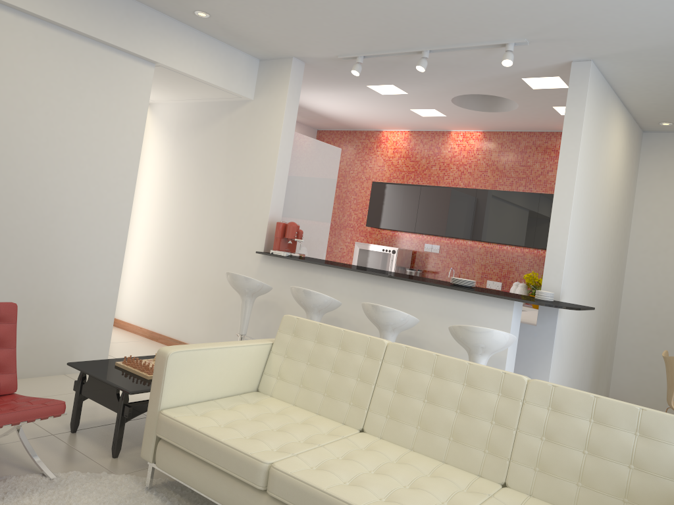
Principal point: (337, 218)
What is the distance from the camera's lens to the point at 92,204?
489 centimetres

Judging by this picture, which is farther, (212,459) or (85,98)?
(85,98)

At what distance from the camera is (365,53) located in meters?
5.42

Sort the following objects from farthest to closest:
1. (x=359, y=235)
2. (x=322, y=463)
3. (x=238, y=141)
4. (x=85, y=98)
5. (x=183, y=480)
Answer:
(x=359, y=235) → (x=238, y=141) → (x=85, y=98) → (x=183, y=480) → (x=322, y=463)

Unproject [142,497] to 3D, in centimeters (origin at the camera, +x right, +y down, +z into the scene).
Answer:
(-98, 141, 293)

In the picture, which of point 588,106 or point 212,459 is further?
point 588,106

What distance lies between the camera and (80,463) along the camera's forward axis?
10.6ft

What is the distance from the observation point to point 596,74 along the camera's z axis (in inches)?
192

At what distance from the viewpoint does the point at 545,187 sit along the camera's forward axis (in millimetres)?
7311

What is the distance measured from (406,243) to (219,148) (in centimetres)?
326

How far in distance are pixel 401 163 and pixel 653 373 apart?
13.8 feet

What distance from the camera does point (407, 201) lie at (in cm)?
805

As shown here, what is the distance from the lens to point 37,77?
14.5ft

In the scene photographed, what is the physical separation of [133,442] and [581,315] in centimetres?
388

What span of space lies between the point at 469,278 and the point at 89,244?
4.84 m

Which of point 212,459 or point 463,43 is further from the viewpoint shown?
point 463,43

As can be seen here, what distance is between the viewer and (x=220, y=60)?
18.8 ft

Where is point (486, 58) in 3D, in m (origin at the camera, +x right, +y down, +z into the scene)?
(1.31, -1.39, 5.09)

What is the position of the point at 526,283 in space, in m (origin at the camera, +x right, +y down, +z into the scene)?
(2.29, 0.79, 7.04)

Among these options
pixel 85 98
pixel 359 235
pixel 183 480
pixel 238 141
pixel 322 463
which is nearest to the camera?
pixel 322 463

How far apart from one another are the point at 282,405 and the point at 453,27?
3.05m

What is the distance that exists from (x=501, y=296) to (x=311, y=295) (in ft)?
4.82

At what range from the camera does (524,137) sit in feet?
24.8
